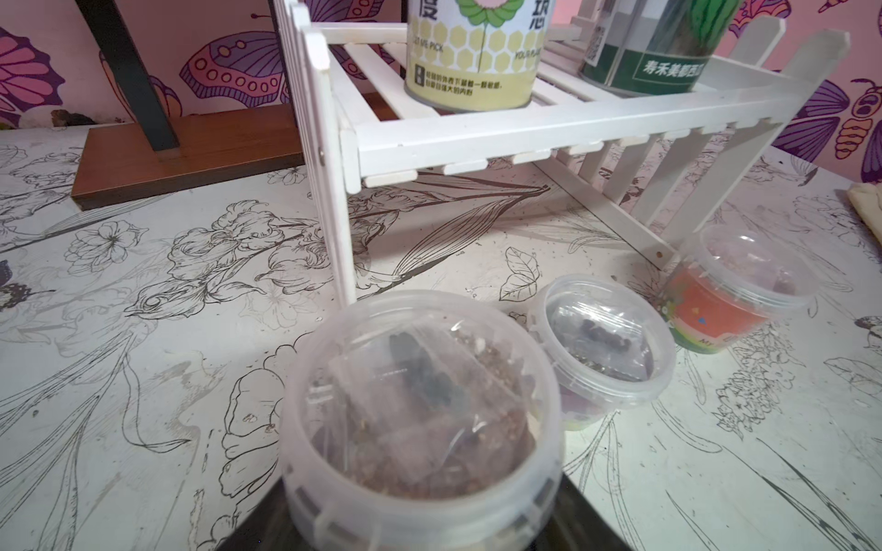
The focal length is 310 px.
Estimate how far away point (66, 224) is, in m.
0.27
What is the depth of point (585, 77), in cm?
21.3
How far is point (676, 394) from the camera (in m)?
0.20
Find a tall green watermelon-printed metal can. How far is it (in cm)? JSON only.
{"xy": [473, 41], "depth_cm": 13.7}
